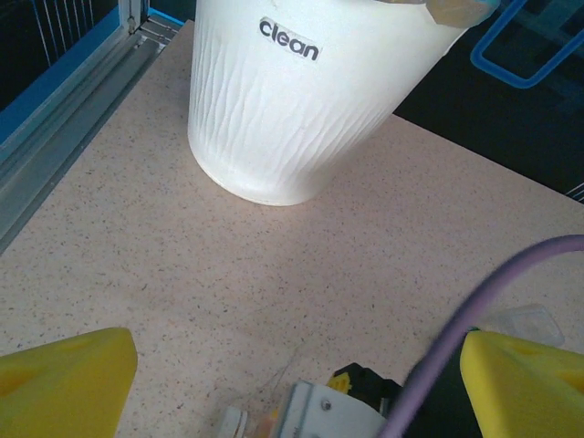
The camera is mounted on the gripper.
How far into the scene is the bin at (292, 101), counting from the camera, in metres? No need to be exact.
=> 0.31 metres
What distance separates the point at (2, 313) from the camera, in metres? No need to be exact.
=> 0.31 metres
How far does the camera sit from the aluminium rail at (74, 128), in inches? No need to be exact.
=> 17 inches
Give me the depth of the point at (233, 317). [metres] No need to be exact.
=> 0.38 metres
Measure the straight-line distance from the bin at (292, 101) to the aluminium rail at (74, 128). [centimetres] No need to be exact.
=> 30 centimetres
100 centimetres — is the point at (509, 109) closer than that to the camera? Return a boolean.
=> True
